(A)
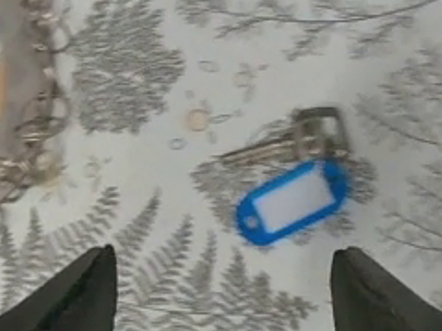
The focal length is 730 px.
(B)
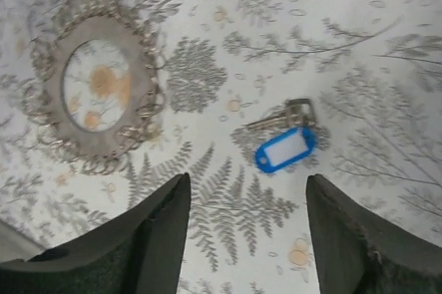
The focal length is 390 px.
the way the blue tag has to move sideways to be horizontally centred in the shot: left.
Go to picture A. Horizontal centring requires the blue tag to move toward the left.
